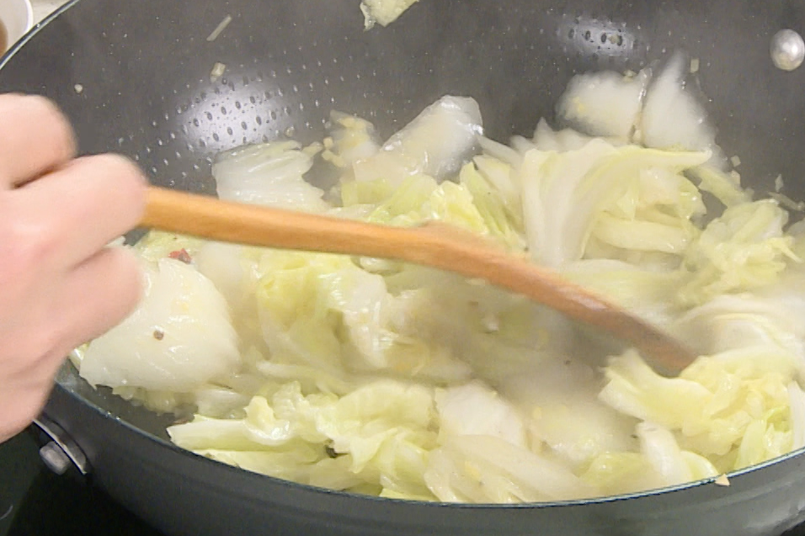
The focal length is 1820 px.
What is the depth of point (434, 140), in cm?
71.4
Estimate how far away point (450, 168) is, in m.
0.711
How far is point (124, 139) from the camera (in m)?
0.680
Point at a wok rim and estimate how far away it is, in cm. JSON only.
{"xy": [668, 490], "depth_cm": 46.9}
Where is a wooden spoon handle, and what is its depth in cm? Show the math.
Position in the image: (405, 249)
Edge pixels: (151, 192), (685, 349)
Size in pixels = sqrt((685 - 151)^2 + (349 - 192)^2) = 557 px
Physical size ≈ 17.1 cm
Distance = focal length * physical size / size in pixels = 1820 * 17.1 / 557 = 55.9 cm
